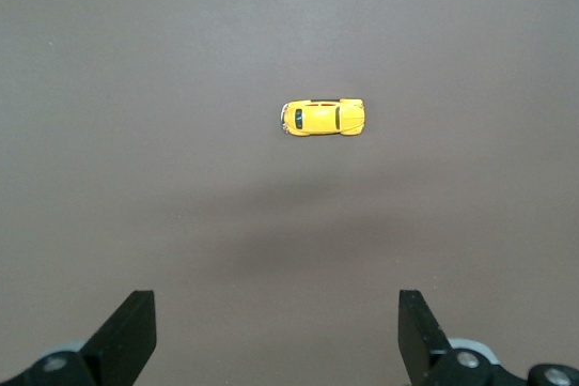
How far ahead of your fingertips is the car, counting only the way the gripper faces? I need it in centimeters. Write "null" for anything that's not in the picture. 36.9 centimeters
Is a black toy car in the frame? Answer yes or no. No
